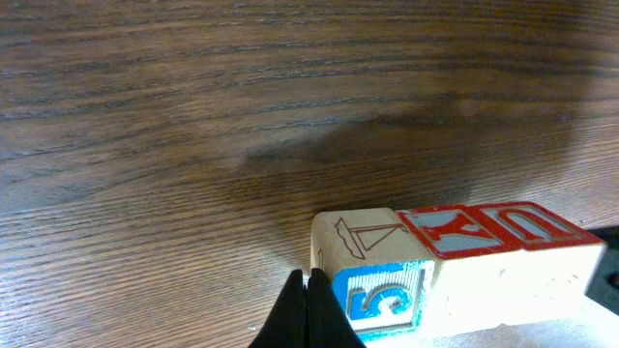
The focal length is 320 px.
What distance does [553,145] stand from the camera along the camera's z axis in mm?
154

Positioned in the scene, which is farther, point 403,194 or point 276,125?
point 403,194

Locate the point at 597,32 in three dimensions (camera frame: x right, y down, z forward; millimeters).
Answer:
(126, -63, 137)

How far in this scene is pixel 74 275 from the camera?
88 mm

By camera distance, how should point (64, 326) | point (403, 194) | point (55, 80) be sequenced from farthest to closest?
1. point (403, 194)
2. point (64, 326)
3. point (55, 80)

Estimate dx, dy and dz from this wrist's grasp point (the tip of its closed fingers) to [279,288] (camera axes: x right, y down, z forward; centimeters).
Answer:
(-1.1, 0.9, 2.3)

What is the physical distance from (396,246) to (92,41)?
9.5 cm

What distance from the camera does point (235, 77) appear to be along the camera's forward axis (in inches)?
3.38

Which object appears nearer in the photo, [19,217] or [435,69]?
[19,217]

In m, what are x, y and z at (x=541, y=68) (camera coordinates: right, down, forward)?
(0.097, -0.045, 0.131)

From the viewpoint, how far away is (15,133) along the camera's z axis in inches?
2.82

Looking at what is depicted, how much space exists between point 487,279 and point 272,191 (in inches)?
2.89

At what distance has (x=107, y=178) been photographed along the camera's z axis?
82 mm

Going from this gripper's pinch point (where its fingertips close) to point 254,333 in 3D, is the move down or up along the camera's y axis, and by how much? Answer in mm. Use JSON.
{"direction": "down", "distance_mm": 28}

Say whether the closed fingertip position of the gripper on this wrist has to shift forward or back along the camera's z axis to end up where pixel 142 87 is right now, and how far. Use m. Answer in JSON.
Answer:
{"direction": "back", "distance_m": 0.017}

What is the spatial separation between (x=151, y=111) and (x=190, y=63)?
0.053 ft

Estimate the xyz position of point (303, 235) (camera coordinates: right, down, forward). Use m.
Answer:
(-0.003, 0.022, 0.114)

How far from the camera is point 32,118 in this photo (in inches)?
2.82

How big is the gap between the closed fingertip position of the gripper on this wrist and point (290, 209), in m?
0.026

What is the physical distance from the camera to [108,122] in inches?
3.06

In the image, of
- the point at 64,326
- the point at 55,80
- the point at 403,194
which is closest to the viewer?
the point at 55,80

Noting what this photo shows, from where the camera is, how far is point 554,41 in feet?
0.422

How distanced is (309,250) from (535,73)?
0.392 feet

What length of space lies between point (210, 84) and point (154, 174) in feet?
0.096

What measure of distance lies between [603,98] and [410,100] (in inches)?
4.74

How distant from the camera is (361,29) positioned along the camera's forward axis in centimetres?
9.5

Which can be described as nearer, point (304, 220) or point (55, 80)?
point (55, 80)
